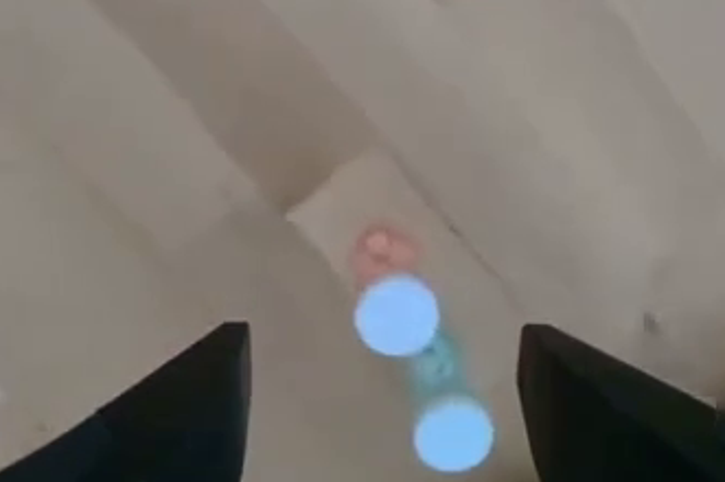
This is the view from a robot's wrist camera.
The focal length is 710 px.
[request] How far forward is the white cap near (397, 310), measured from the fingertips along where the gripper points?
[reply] Still 107 millimeters.
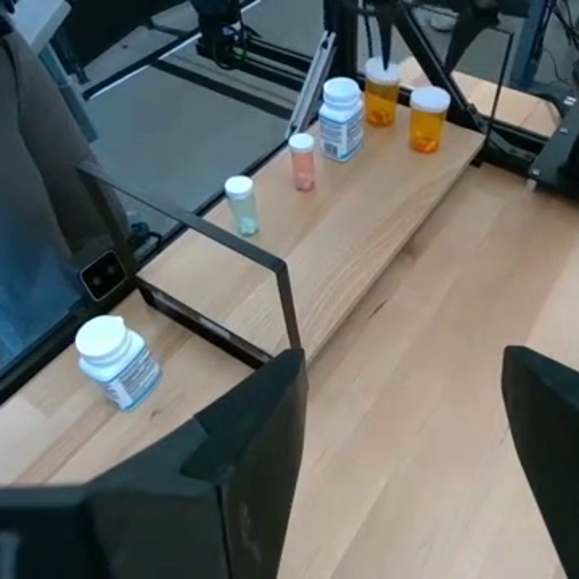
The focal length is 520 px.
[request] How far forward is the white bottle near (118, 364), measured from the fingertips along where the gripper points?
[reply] Still 277 millimeters.
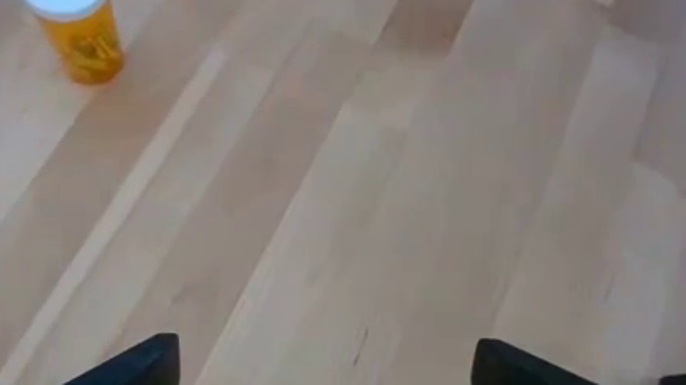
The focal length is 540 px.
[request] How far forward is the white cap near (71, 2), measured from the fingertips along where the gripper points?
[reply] Still 215 millimeters.
